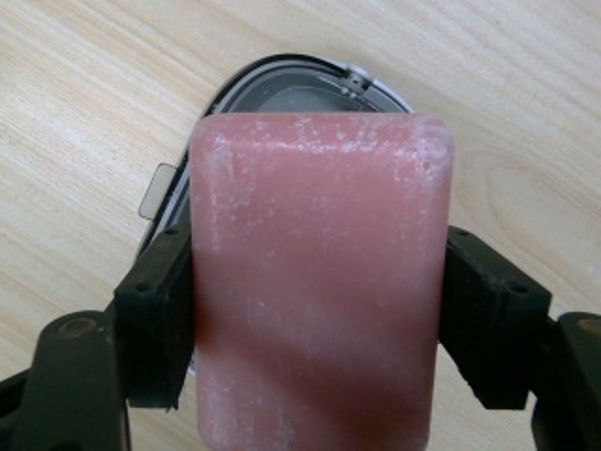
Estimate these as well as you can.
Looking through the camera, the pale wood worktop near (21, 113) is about 0.20m away.
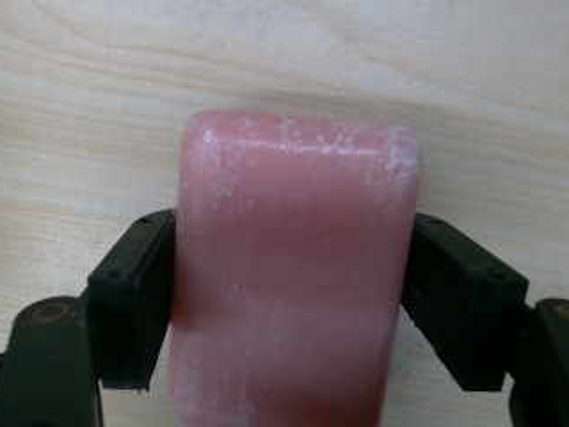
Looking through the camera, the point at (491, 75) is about 0.11m away.
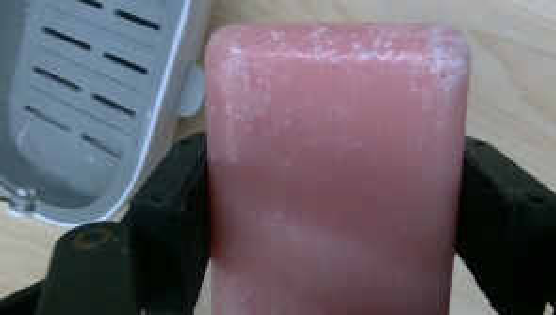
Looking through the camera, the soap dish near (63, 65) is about 0.16m away.
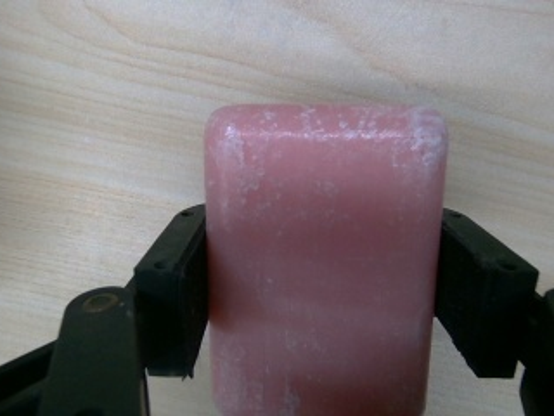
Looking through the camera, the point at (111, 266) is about 0.14m away.
